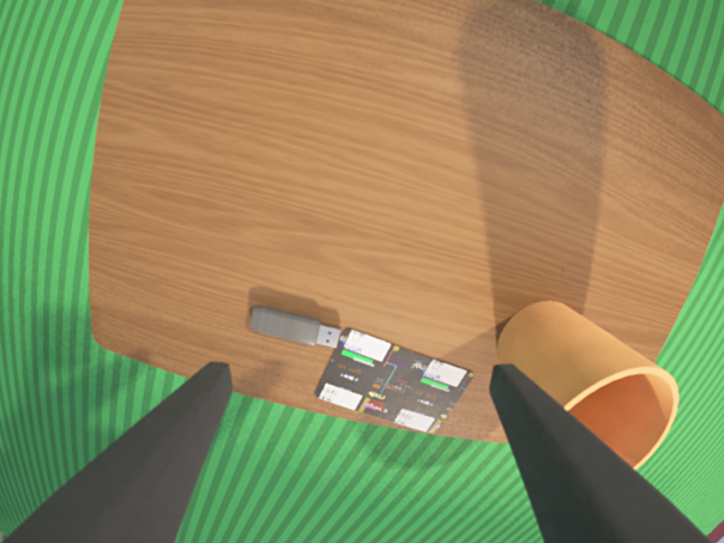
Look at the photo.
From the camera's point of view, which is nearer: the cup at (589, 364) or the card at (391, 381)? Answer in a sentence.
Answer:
The cup sits closer.
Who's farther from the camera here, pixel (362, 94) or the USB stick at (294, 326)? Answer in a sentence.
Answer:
That would be the USB stick at (294, 326).
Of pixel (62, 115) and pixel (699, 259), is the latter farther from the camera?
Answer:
yes
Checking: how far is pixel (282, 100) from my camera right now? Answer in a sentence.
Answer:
It's 17.9 centimetres away.
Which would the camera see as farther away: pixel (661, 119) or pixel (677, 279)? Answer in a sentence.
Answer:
Pixel (677, 279) sits farther back.
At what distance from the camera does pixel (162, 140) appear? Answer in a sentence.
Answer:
The camera is 18.5 centimetres from pixel (162, 140).
